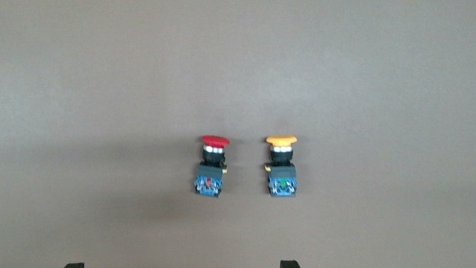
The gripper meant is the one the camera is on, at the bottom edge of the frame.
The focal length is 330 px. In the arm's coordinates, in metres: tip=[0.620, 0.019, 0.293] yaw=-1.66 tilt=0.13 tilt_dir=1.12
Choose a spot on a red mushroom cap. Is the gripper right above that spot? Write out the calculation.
Red mushroom cap: pixel (216, 141)
Going straight down, the gripper lands at: (218, 177)
Error right in the picture ≈ -0.002 m
Error up in the picture ≈ 0.047 m
Picture right, in the arm's axes = (cos(yaw), sin(yaw)) = (cos(-1.66), sin(-1.66)) = (-0.089, -0.996)
Picture up, in the arm's axes = (-sin(yaw), cos(yaw)) = (0.996, -0.089)
Move = error right × picture right + error up × picture up = -0.002 × (-0.089, -0.996) + 0.047 × (0.996, -0.089) = (0.047, -0.002) m
Goal = tip + move = (0.620, 0.019) + (0.047, -0.002) = (0.667, 0.017) m
Length of the move = √(0.047² + (-0.002)²) = 0.047 m
Lined up (within 0.02 m)? 0.047 ≥ 0.02, so no
